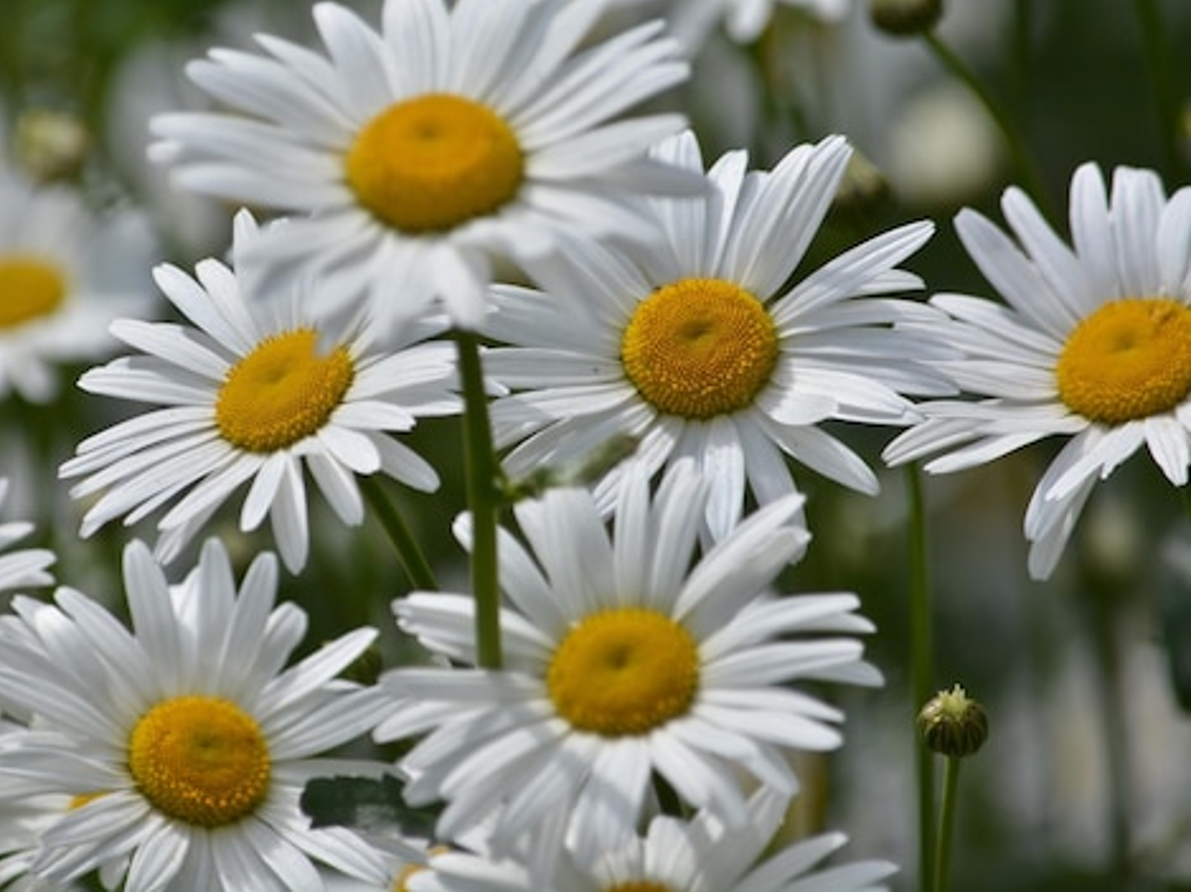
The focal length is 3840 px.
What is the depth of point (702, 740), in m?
0.39
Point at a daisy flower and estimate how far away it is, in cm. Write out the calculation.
Location: (427, 135)
Opposite edges: (173, 181), (681, 80)
Size in the image = sqrt((681 - 173)^2 + (181 - 80)^2) = 518 px
Real size: about 5.5 cm
Depth = focal length * real size / size in the image = 3840 * 5.5 / 518 = 40.8 cm
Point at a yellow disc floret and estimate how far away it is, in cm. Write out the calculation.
Location: (435, 163)
Opposite edges: (346, 174), (521, 153)
Size in the image = sqrt((521 - 346)^2 + (174 - 153)^2) = 176 px
Real size: about 1.9 cm
Depth = focal length * real size / size in the image = 3840 * 1.9 / 176 = 41.5 cm
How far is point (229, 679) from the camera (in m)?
0.45
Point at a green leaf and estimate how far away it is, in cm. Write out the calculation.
Location: (366, 806)
Opposite edges: (303, 794), (432, 822)
Size in the image = sqrt((432 - 303)^2 + (822 - 794)^2) = 132 px
Real size: about 1.4 cm
Depth = focal length * real size / size in the image = 3840 * 1.4 / 132 = 40.7 cm
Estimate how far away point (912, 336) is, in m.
0.45
